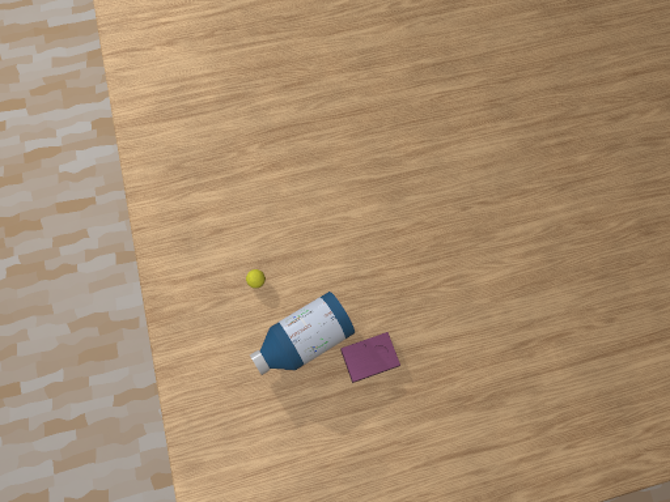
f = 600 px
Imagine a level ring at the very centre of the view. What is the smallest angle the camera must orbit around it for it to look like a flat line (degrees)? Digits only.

70

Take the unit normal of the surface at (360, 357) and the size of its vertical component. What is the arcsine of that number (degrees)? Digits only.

90

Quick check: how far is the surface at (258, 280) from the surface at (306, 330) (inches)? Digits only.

4

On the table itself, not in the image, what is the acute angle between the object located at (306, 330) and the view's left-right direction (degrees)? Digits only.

32

